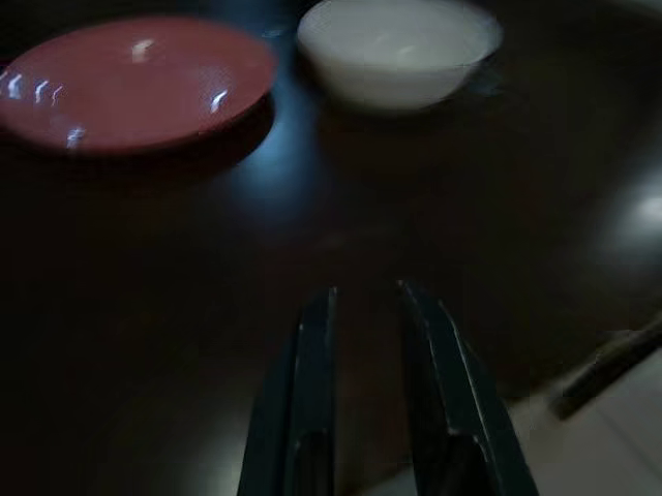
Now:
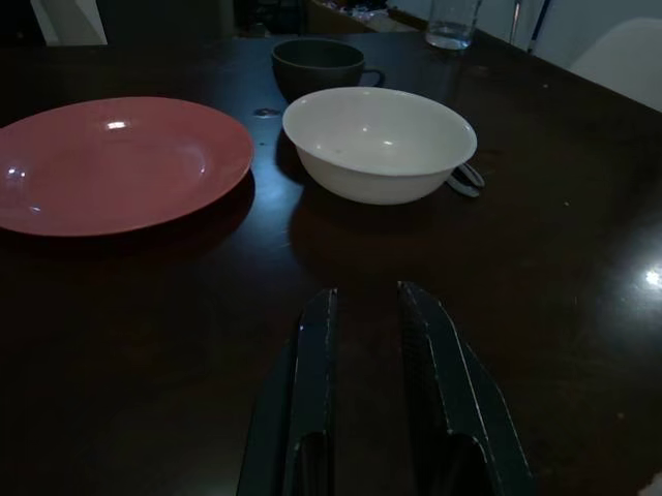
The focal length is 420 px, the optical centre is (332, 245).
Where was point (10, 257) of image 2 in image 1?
[62, 170]
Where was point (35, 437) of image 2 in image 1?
[129, 309]
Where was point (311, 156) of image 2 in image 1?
[338, 54]
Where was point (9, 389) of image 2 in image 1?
[94, 274]
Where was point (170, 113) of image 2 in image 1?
[182, 31]
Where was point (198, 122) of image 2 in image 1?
[212, 39]
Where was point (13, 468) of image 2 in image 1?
[118, 331]
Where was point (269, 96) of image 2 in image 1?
[276, 12]
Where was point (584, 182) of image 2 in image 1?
[600, 74]
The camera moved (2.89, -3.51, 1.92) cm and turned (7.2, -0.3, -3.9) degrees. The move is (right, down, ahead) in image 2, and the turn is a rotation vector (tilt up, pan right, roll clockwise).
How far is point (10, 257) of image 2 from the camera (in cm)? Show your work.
Same point in image 1: (62, 170)
Lens distortion: small
Without the rotation = (62, 170) rotated by (-7.2, 0.3, 3.9) degrees = (73, 206)
Shift in x = 73 - 10 = 63 px
Pixels from centre = 73 - 332 = -259 px
Depth = (focal length * move right - pixels from centre * move ahead) / shift = (420 * 2.89 - (-259) * 1.92) / 63 = (1213.8 - (-497.28)) / 63 = 1711.08 / 63 = 27.2 cm
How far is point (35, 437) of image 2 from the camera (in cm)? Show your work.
Same point in image 1: (129, 309)
Lens distortion: small
Without the rotation = (129, 309) rotated by (-7.2, 0.3, 3.9) degrees = (121, 350)
Shift in y = 350 - 437 = -87 px
Pixels from centre = 350 - 245 = 105 px
Depth = (focal length * move down - pixels from centre * move ahead) / shift = (420 * (-3.51) - 105 * 1.92) / (-87) = (-1474.2 - 201.6) / (-87) = -1675.8 / (-87) = 19.3 cm
